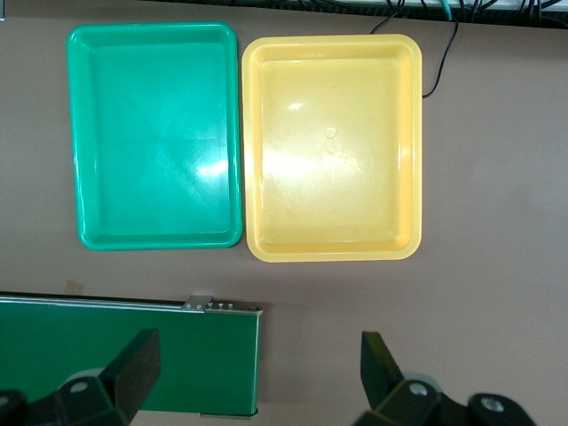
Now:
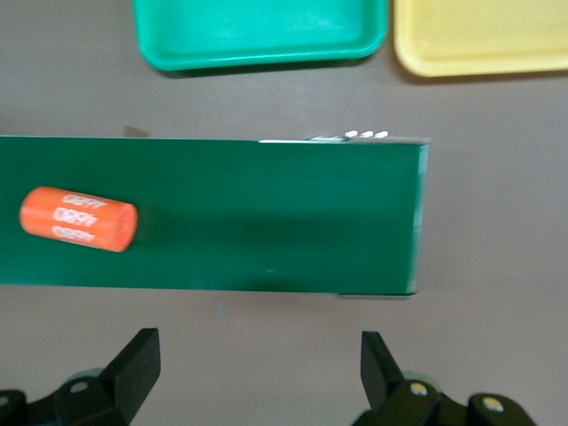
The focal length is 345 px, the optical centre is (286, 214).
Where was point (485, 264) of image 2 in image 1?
[325, 385]
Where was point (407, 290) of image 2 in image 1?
[251, 411]
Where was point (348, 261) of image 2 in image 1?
[208, 391]
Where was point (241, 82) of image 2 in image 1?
[149, 255]
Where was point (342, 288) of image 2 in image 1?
[204, 410]
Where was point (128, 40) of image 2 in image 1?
[73, 225]
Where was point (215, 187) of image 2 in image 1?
[118, 338]
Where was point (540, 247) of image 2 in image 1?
hidden
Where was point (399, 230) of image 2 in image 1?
[243, 370]
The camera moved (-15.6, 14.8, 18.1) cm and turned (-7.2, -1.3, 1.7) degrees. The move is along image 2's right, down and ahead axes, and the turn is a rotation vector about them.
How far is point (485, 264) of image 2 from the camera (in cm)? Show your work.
Same point in image 1: (325, 385)
Lens distortion: small
Without the rotation = (325, 385) rotated by (7.2, 1.3, -1.7) degrees = (335, 333)
Disparity in x = 335 − 485 = -150 px
Pixels from centre = 335 − 286 = 49 px
Depth = (focal length × move right − pixels from centre × move ahead) ÷ disparity = (345 × (-15.6) − 49 × 18.1) ÷ (-150) = (-5382 − 886.9) ÷ (-150) = -6268.9 ÷ (-150) = 41.8 cm
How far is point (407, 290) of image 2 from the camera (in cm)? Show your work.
Same point in image 1: (251, 411)
Lens distortion: small
Without the rotation = (251, 411) rotated by (7.2, 1.3, -1.7) degrees = (266, 358)
Disparity in x = 266 − 407 = -141 px
Pixels from centre = 266 − 286 = -20 px
Depth = (focal length × move right − pixels from centre × move ahead) ÷ disparity = (345 × (-15.6) − (-20) × 18.1) ÷ (-141) = (-5382 − (-362)) ÷ (-141) = -5020 ÷ (-141) = 35.6 cm
